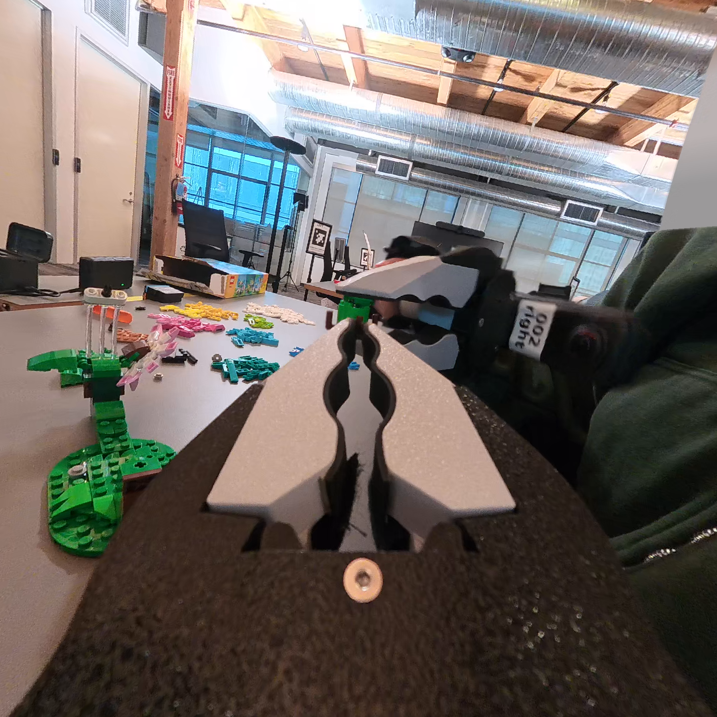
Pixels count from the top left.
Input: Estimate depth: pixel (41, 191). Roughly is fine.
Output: 3.4 m
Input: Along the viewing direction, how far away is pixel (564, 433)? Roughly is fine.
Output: 0.3 m
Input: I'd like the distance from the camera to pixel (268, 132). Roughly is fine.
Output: 4.8 m
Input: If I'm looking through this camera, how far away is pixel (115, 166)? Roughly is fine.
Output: 4.1 m
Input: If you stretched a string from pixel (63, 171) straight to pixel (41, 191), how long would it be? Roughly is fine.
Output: 0.3 m
